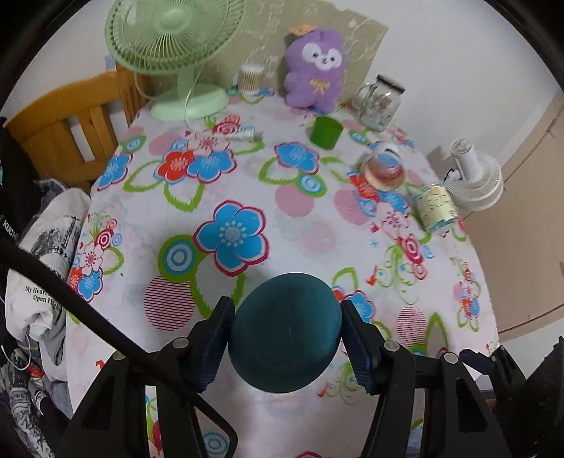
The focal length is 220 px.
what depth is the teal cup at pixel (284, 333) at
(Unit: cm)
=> 8.9 centimetres
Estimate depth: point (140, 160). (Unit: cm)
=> 26.9 centimetres
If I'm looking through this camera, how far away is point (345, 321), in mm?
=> 99 millimetres
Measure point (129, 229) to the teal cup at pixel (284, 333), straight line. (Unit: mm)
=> 238 millimetres
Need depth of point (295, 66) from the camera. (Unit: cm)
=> 35.1 centimetres
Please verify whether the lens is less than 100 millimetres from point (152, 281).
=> No
